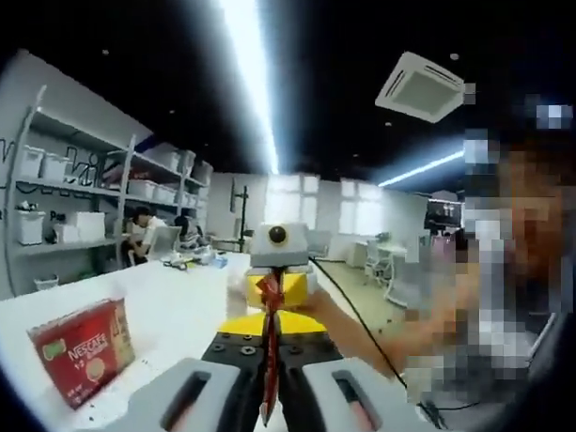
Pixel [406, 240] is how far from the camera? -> About 4.98 metres
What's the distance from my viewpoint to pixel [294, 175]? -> About 5.34 metres
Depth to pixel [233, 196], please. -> About 2.08 metres
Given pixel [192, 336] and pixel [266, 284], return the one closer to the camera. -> Pixel [266, 284]
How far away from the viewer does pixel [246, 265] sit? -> About 1.43 metres
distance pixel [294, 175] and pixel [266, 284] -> About 5.34 metres
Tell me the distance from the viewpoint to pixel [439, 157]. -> About 2.79 metres
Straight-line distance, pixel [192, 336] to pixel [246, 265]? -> About 0.99 metres
